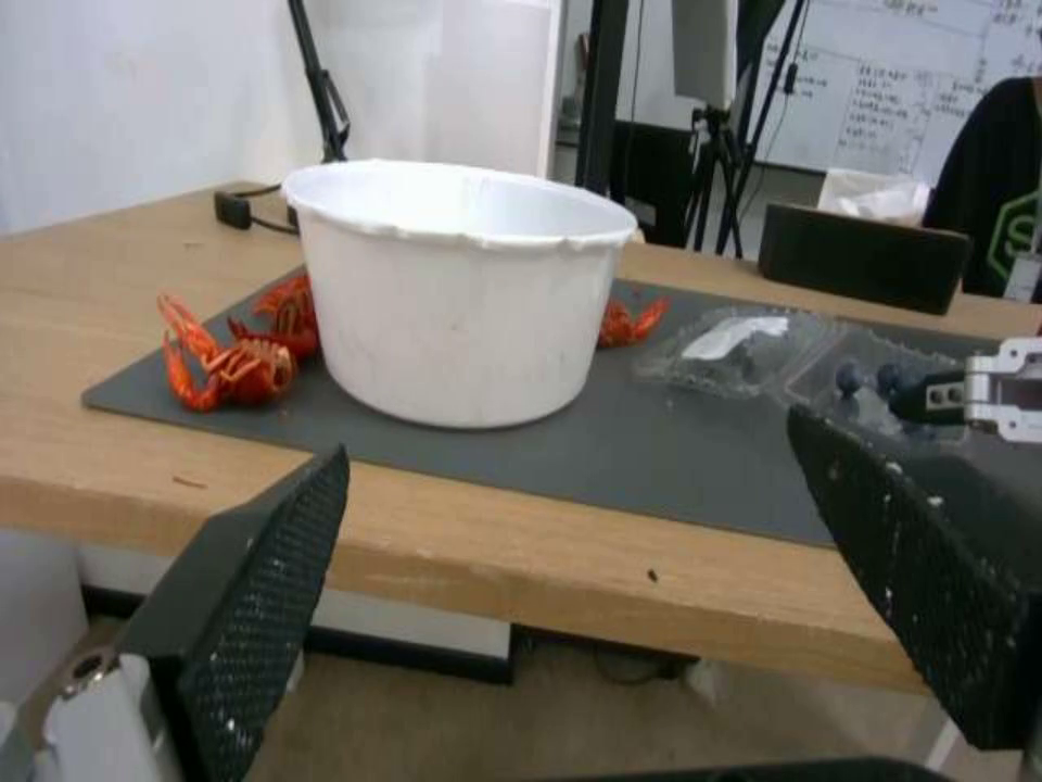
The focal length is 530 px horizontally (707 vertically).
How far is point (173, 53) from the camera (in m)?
0.805
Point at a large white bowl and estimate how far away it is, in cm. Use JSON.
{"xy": [461, 280], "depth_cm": 26.8}
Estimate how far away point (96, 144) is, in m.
0.857
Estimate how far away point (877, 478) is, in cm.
8.9
